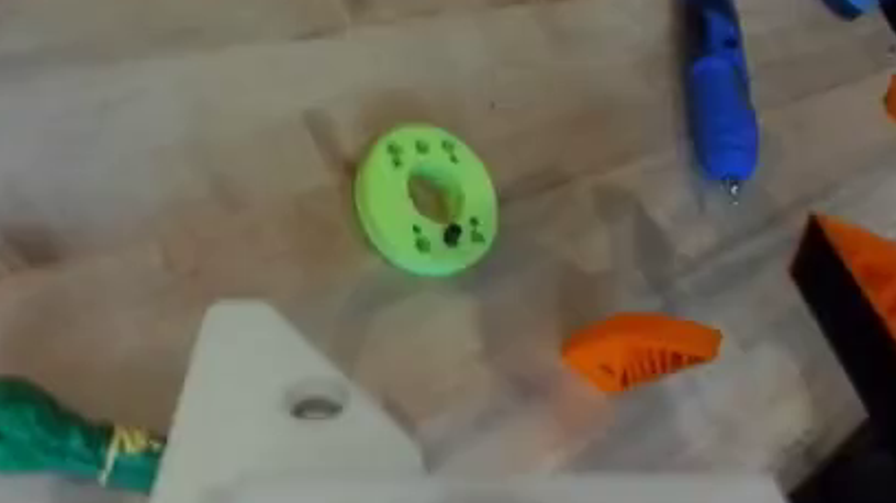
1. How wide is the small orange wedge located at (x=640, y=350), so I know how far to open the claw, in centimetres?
Something like 4.3 centimetres.
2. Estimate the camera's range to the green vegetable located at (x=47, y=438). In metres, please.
Somewhere near 0.312 metres.
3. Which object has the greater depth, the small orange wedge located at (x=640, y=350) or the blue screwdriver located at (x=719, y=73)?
The blue screwdriver, it's more distant.
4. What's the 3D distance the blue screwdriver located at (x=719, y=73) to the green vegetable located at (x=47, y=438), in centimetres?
Around 52.7 centimetres.
